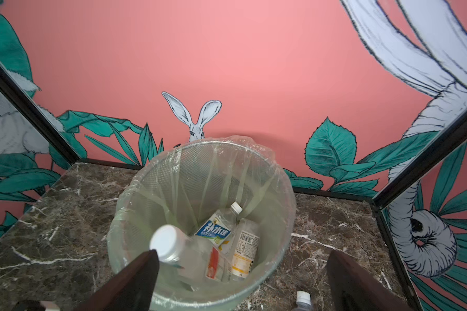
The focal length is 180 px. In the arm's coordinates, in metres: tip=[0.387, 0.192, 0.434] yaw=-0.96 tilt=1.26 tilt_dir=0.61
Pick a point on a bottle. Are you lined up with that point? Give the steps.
Bottle: at (218, 228)
Where the gripper would land if lowered vertically: below the picture
Offset right in the picture ≈ -0.048 m
Offset up in the picture ≈ 0.158 m
Picture right, in the arm's axes = (cos(yaw), sin(yaw)) = (cos(-0.96), sin(-0.96)) = (0.574, -0.819)
Picture up, in the arm's axes = (-sin(yaw), cos(yaw)) = (0.819, 0.574)
Move = offset right × picture right + offset up × picture up = -0.048 × (0.574, -0.819) + 0.158 × (0.819, 0.574) = (0.102, 0.130) m
Target = tip + move = (0.387, 0.192) + (0.102, 0.130) = (0.489, 0.322) m
Length of the move = √(0.102² + 0.130²) = 0.165 m
Lined up (within 0.02 m)? 0.165 ≥ 0.02, so no
